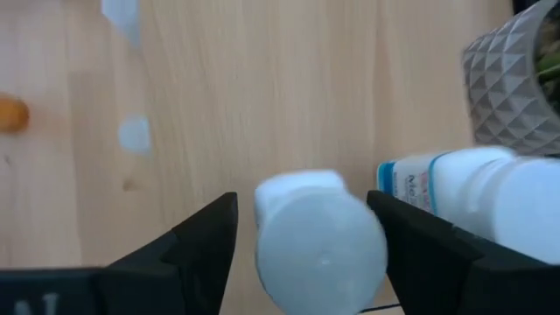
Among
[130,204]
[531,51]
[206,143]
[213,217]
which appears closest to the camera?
[213,217]

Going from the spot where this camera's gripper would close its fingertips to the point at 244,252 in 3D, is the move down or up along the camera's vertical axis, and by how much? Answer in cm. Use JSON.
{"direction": "down", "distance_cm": 3.5}

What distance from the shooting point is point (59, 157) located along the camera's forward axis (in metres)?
0.29

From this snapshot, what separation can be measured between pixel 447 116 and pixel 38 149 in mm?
375

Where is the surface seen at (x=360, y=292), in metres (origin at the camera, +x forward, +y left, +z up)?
(0.081, -0.023, -0.038)

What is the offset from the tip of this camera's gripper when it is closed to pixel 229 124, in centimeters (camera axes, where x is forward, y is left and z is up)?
(5.6, 3.9, 3.8)

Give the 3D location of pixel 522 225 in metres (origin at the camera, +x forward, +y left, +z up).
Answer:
(0.088, -0.076, -0.021)

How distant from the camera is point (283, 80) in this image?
169 mm

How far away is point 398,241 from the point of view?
8.6 cm

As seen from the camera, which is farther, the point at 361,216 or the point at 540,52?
the point at 540,52

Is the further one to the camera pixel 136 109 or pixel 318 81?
pixel 136 109

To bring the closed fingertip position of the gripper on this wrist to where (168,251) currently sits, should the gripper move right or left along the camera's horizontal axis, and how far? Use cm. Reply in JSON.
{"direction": "left", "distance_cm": 3.5}

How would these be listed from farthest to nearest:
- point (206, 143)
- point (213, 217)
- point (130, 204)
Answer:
1. point (130, 204)
2. point (206, 143)
3. point (213, 217)

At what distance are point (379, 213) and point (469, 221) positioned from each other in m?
0.03

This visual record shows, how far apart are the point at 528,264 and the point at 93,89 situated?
362 mm

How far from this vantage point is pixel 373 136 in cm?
17.2

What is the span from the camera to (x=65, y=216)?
292 millimetres

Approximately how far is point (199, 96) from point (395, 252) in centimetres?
13.0

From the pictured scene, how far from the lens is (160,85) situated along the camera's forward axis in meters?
0.16

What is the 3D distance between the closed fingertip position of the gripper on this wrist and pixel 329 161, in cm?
6.5

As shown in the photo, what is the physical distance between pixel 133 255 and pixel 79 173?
29.5 cm

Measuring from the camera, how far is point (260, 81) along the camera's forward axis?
0.17m

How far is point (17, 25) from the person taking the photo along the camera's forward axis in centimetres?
29.9

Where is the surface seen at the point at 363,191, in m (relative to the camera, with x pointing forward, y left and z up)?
(0.170, -0.050, -0.020)

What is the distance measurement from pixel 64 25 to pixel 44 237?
224 mm

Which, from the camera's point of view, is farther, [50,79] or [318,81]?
[50,79]

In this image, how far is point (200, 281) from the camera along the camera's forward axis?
0.07 meters
